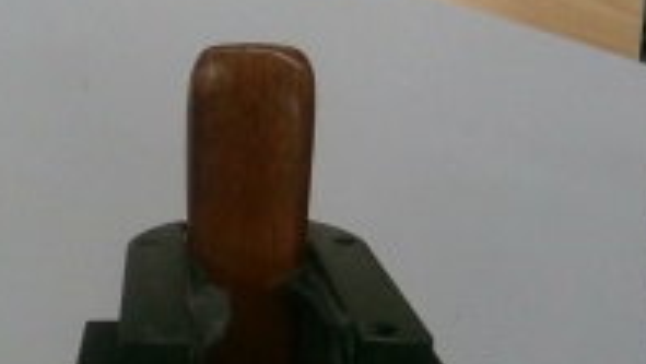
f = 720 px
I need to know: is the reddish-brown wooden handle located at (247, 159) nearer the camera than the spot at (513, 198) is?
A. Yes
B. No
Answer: A.
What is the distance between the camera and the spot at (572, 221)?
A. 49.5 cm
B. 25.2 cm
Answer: B.
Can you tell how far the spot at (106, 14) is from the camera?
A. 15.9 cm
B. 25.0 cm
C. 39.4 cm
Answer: B.
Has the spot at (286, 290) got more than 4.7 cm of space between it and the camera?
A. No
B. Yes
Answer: B.
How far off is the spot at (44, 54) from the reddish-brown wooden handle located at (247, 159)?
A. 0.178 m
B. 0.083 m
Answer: A.
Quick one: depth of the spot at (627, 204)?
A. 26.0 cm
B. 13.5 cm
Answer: A.
